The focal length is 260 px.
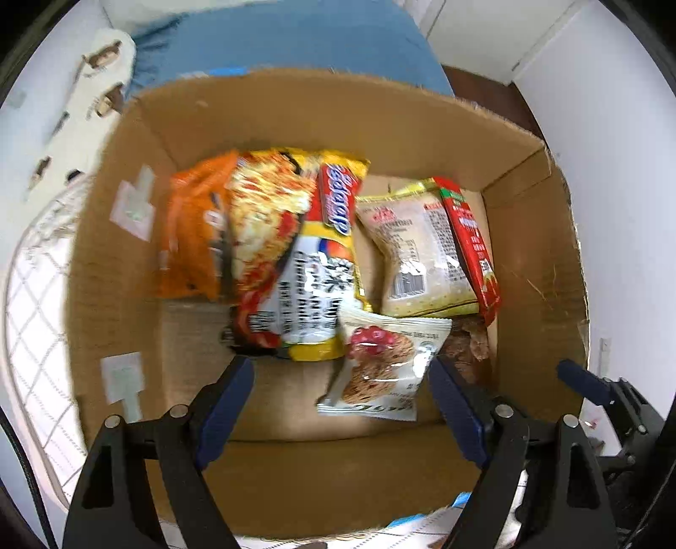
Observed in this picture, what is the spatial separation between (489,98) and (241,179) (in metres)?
2.01

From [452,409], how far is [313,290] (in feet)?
0.40

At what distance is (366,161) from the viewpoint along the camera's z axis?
21.9 centimetres

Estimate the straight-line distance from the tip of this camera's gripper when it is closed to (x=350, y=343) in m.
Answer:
0.05

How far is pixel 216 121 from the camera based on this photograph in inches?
6.04

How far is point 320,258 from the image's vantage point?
18.1 cm

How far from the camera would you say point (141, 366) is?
0.457 ft

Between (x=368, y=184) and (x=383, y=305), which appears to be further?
(x=368, y=184)

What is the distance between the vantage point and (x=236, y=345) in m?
0.19

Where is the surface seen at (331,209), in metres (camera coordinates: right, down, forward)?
(-0.007, -0.057, 0.188)

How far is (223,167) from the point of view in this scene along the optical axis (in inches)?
6.91

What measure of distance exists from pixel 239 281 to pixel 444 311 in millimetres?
161

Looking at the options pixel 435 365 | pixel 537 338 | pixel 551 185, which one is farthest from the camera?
pixel 537 338

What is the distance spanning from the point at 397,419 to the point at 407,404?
16mm

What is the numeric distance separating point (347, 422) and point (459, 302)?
0.463 feet

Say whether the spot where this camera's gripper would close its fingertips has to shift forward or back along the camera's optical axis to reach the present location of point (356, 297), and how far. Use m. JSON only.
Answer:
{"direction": "forward", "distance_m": 0.058}

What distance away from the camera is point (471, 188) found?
256 millimetres

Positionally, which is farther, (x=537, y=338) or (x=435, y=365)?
(x=537, y=338)

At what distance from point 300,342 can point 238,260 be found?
0.07 meters

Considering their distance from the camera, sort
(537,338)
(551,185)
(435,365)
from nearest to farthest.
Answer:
(435,365)
(551,185)
(537,338)

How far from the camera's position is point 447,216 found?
217 mm

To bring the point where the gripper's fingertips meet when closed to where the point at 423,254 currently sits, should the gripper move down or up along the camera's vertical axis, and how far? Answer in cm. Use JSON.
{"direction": "up", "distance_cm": 6.0}

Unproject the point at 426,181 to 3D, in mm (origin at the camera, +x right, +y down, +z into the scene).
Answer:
(83, -101, 227)

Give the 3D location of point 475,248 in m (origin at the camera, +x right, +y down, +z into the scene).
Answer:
(0.124, -0.034, 0.215)

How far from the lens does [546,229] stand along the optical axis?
0.18 m

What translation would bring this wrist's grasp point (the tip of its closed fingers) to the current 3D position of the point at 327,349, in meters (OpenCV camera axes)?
(-0.010, 0.011, 0.057)
